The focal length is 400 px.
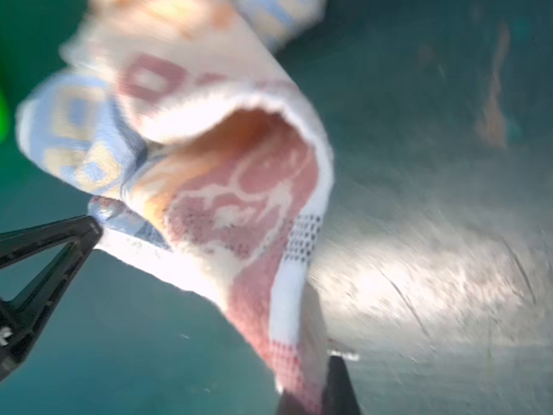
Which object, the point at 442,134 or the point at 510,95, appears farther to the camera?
the point at 442,134

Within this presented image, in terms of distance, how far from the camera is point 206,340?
1.196ft

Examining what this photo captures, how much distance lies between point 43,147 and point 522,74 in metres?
0.252

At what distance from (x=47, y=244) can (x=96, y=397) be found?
0.321 metres

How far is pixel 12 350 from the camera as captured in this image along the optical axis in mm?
232

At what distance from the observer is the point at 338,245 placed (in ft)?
0.867

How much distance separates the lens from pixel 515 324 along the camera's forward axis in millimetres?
224

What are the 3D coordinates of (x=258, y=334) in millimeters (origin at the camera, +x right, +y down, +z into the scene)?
(-3, 25, 91)

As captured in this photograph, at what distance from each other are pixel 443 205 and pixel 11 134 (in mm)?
405

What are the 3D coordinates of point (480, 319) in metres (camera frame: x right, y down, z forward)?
(0.121, 0.061, 0.233)

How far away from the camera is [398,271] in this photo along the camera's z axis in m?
0.248

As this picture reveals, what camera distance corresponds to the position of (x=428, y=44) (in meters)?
0.194

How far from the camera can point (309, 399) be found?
0.082m

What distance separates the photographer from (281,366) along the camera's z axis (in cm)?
8.6

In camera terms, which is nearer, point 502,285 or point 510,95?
point 510,95

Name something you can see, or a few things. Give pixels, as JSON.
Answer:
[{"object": "towel", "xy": [228, 171]}]

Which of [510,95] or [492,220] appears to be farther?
[492,220]

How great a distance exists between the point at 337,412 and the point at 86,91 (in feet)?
0.672
